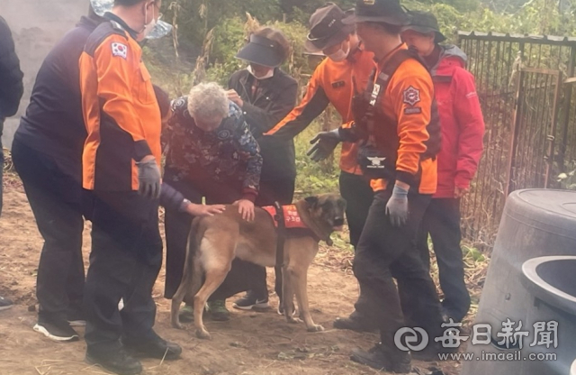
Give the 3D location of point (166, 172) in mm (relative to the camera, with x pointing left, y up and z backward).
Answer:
(794, 97, -4523)

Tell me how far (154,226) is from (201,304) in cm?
88

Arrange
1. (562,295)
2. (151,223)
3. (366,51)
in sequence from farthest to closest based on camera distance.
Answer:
(366,51), (151,223), (562,295)

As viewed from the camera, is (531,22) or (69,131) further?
(531,22)

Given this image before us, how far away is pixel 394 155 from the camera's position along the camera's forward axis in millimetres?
3926

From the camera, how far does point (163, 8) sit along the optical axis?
15688 mm

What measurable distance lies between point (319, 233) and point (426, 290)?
2.82 feet

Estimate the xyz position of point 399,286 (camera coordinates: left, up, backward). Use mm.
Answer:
(-713, -632, -4457)

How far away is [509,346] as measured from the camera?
7.98 ft

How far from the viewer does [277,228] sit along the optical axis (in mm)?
4742

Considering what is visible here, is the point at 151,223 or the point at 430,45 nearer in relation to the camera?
the point at 151,223

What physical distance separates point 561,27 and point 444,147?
18.2ft

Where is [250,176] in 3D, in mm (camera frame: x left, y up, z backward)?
(241, 73, -4488)

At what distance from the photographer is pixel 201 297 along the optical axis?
443 centimetres

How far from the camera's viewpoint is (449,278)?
4762mm

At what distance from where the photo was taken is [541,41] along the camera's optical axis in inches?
241

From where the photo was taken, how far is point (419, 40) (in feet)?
15.1

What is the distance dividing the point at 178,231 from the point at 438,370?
72.6 inches

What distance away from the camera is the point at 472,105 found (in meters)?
4.65

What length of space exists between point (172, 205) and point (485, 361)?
7.50 feet

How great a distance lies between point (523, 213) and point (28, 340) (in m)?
2.76

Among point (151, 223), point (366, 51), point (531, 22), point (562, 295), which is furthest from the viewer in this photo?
point (531, 22)
